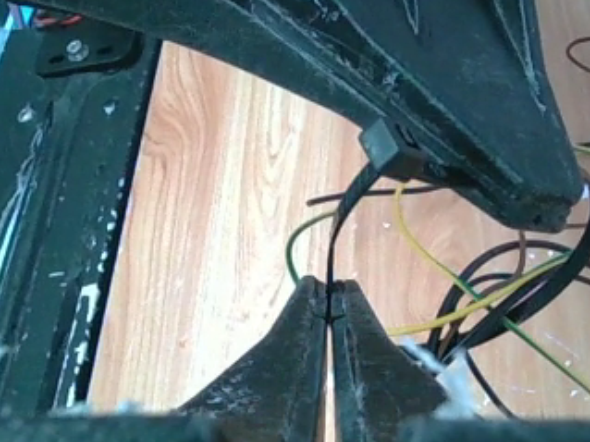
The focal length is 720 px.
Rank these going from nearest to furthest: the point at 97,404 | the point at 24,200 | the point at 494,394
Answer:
1. the point at 494,394
2. the point at 97,404
3. the point at 24,200

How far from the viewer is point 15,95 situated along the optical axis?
0.462 metres

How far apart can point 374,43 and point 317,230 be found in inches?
8.75

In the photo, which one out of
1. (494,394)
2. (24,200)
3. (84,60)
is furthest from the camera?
(84,60)

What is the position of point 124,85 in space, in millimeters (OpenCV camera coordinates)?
(-102, -81, 437)

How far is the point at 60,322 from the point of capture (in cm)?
36.5

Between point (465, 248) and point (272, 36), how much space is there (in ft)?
0.652

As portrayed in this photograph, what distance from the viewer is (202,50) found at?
14.6cm

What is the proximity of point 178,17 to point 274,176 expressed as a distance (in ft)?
0.729

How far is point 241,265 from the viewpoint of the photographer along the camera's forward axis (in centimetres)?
34.3

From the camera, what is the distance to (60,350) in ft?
1.172

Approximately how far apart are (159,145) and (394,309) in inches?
6.64

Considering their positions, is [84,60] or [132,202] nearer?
[132,202]

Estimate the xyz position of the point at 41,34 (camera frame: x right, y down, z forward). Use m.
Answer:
(-0.168, -0.125, 0.484)

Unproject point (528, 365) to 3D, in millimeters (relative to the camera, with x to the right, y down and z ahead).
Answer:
(91, 56, 277)

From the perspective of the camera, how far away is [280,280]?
33.3 cm

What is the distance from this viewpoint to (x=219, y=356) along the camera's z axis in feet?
1.062

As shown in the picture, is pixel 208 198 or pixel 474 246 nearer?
pixel 474 246

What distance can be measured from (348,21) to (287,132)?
0.254 metres

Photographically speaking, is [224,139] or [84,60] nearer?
[224,139]

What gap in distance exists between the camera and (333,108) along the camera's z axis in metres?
0.133

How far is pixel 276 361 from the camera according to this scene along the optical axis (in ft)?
0.326
